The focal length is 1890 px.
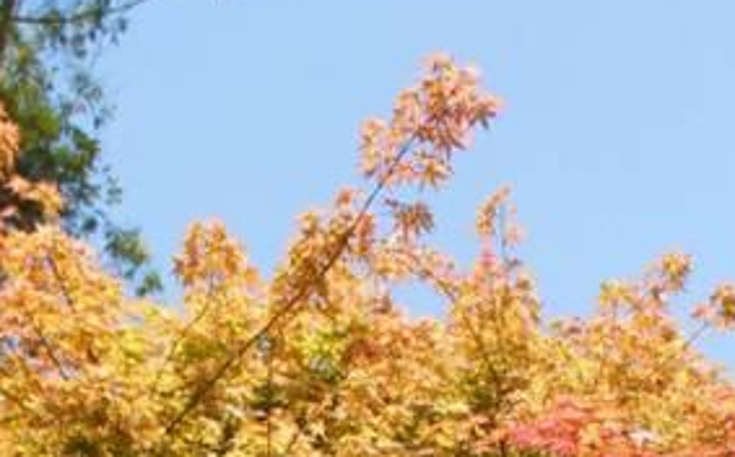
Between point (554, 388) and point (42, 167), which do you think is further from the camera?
point (42, 167)

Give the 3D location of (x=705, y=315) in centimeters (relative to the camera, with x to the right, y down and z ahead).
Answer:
(189, 49, 1053)

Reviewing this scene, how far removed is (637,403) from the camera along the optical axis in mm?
9357

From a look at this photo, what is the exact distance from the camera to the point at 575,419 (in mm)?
6078

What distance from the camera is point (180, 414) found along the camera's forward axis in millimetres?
8408

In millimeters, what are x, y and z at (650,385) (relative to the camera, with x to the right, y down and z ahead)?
(1469, 816, 9782)

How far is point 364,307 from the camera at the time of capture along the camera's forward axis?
29.6ft

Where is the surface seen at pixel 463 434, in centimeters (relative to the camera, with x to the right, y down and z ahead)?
(43, 92, 844)

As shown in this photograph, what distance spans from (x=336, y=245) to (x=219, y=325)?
79cm

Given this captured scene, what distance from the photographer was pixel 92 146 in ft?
61.7

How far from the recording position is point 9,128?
9018 millimetres

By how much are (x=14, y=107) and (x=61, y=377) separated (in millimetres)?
10046

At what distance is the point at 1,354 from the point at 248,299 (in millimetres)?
1151

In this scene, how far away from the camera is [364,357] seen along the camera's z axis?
8.96 m

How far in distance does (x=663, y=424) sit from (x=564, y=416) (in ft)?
11.2

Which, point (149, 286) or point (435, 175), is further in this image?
point (149, 286)

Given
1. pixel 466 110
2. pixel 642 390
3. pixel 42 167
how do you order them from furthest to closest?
pixel 42 167, pixel 642 390, pixel 466 110

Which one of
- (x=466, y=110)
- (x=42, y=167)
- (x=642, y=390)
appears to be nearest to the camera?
(x=466, y=110)

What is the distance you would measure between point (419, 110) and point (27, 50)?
11156 mm

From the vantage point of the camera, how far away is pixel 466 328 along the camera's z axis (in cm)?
941

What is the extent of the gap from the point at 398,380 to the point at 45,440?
1660 millimetres

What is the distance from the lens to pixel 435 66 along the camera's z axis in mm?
8144

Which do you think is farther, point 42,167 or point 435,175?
point 42,167
